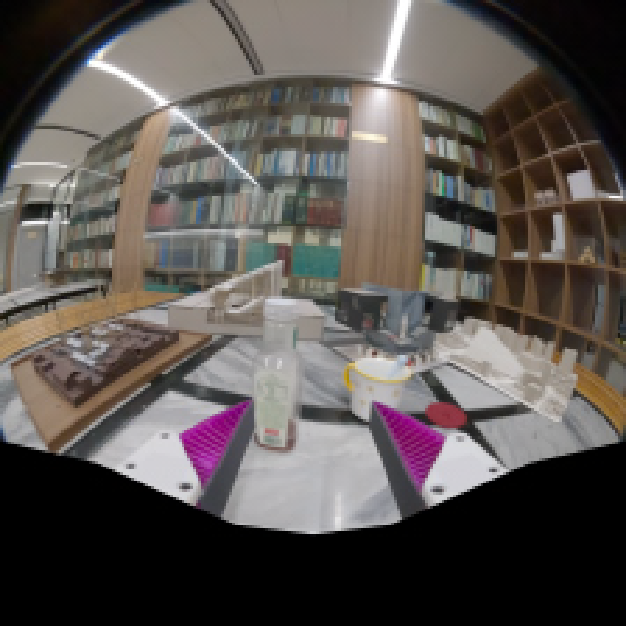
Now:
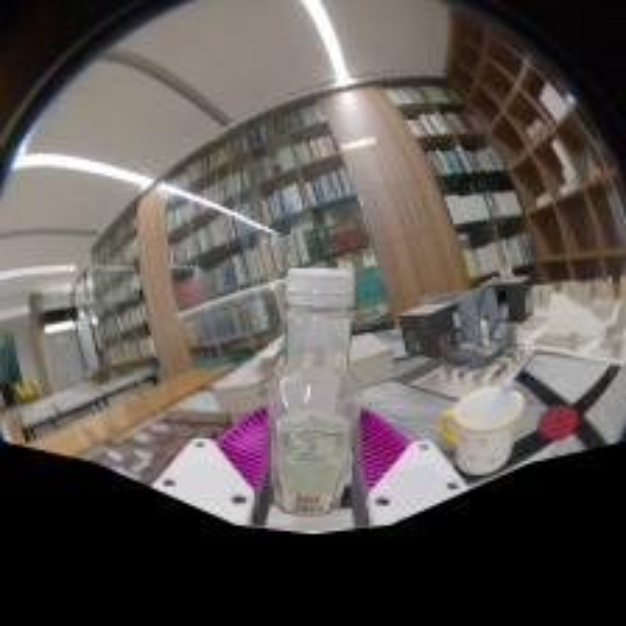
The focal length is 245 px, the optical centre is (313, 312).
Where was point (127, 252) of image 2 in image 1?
[118, 163]
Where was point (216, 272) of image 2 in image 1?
[192, 205]
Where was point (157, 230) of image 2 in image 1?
[154, 149]
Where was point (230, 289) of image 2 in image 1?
[200, 224]
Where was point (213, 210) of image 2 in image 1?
[212, 148]
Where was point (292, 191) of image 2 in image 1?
[289, 155]
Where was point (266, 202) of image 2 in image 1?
[263, 156]
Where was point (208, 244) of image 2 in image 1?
[194, 177]
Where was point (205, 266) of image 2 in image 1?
[184, 197]
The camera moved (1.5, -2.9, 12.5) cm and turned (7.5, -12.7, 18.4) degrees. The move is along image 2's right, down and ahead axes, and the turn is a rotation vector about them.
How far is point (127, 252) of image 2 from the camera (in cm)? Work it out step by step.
In image 1: (118, 163)
Lens distortion: too large to triangulate
Depth ≈ 284.7 cm
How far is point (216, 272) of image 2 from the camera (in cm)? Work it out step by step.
In image 1: (192, 205)
Lens distortion: too large to triangulate
Depth ≈ 242.9 cm
